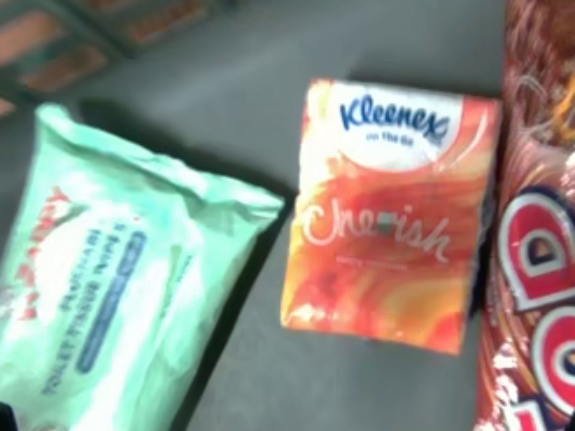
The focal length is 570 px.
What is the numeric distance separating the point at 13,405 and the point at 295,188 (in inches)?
4.55

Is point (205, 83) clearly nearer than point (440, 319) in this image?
No

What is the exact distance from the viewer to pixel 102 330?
0.179m

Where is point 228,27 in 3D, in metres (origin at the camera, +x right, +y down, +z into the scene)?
(-0.019, -0.061, 0.186)

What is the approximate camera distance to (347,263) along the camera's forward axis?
0.165m

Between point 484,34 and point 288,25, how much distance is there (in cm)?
6.2

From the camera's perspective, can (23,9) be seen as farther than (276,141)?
No

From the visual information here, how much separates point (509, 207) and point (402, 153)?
3.6cm

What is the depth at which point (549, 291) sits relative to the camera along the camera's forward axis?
0.535 ft

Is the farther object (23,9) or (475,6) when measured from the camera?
(475,6)

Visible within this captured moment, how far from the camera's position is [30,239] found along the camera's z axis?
18.0cm

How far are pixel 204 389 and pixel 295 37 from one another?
0.408 feet

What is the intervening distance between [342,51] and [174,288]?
0.308ft

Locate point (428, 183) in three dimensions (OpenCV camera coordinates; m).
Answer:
(0.040, -0.009, 0.162)

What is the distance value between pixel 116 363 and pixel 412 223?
0.335 feet

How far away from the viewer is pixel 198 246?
180mm

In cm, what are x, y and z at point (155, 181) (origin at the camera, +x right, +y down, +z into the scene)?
(-4.3, -1.1, 18.4)

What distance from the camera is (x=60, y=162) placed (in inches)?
7.21

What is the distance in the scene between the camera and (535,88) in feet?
0.550

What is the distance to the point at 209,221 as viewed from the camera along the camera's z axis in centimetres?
18.2

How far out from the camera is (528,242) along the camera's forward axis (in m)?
0.164
